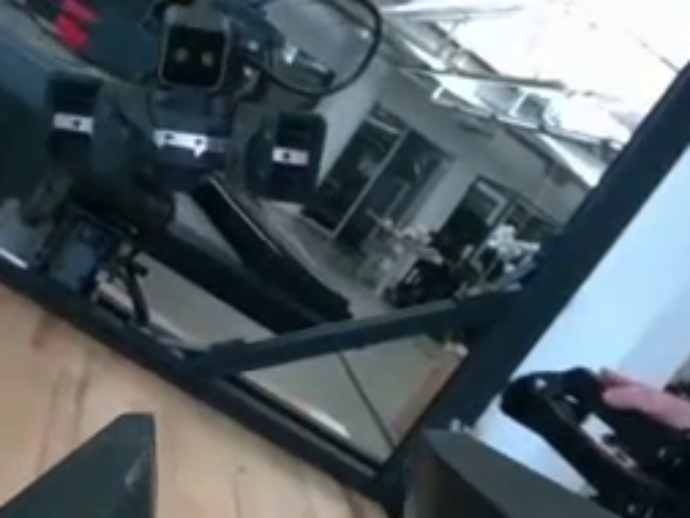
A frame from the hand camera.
The camera is separated from the point at (x=263, y=287) by 83.1 centimeters.
In the real scene, the point at (x=69, y=162) and the point at (x=456, y=374) are separated by 32.3 centimeters, point to point.
When the point at (x=456, y=374) and the point at (x=69, y=162) are compared by camera distance, the farther is the point at (x=456, y=374).
The distance from the camera to the point at (x=585, y=17) is 368.9 centimeters.
